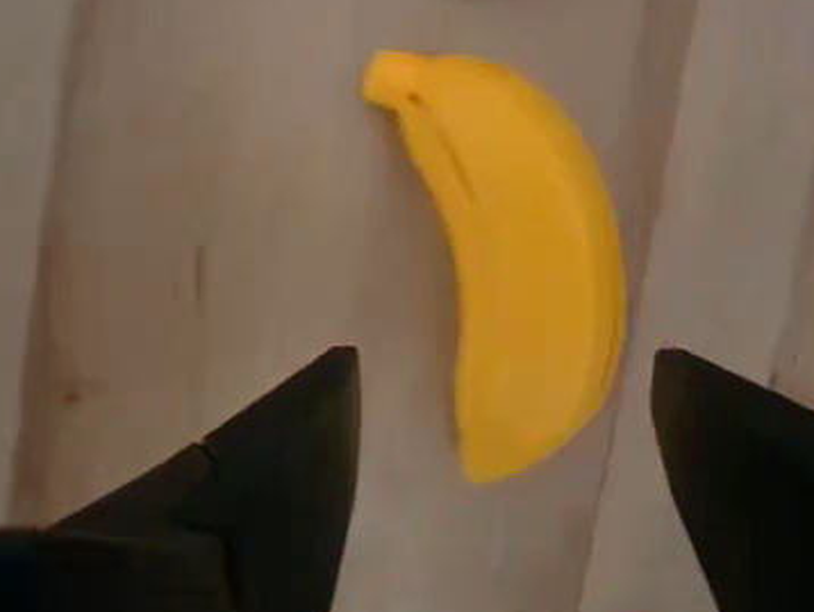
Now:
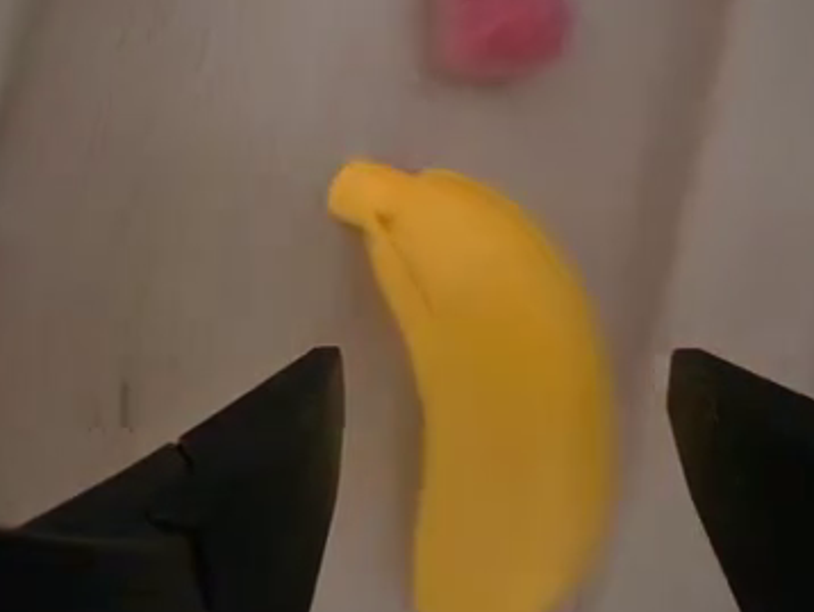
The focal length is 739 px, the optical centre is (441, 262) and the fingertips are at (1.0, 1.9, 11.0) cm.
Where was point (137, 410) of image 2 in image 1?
[208, 275]
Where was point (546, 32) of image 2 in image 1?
out of view
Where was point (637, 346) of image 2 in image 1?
[644, 216]
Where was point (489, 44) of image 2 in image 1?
out of view
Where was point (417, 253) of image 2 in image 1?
[444, 122]
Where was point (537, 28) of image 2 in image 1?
out of view
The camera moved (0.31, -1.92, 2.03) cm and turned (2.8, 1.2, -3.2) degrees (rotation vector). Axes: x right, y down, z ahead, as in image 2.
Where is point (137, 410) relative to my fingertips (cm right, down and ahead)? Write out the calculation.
Match in image 1: (208, 275)
Lens distortion: small
Corrected for the turn = (208, 275) rotated by (-2.8, -1.2, 3.2) degrees = (189, 298)
Disparity in y = 298 − 410 = -112 px
Pixels from centre = 298 − 262 = 36 px
Depth = (focal length × move down − pixels from centre × move ahead) ÷ disparity = (739 × (-1.92) − 36 × 2.03) ÷ (-112) = (-1418.88 − 73.08) ÷ (-112) = -1491.96 ÷ (-112) = 13.3 cm
Right of the camera = (x − centre x) × depth ÷ focal length = (137 − 441) × 13.3 ÷ 739 = -5.5 cm
Down from the camera = (y − centre y) × depth ÷ focal length = (410 − 262) × 13.3 ÷ 739 = 2.7 cm
Offset = (right, down, depth) − fingertips = (-5.5, 2.7, 13.3) − (1.0, 1.9, 11.0) = (-6.5, 0.8, 2.3) cm
Would the fingertips close on that exact spot? no
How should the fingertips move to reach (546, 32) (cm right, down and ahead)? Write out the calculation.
Match in image 1: out of view, so can't triangulate
Estimated depth ≈ 14.0 cm
Right of the camera = (x − centre x) × depth ÷ focal length = (546 − 441) × 14.0 ÷ 739 = 2.0 cm
Down from the camera = (y − centre y) × depth ÷ focal length = (32 − 262) × 14.0 ÷ 739 = -4.4 cm
Offset = (right, down, depth) − fingertips = (2.0, -4.4, 14.0) − (1.0, 1.9, 11.0) = (1.0, -6.3, 3.0) cm
Would the fingertips close on that exact spot? no
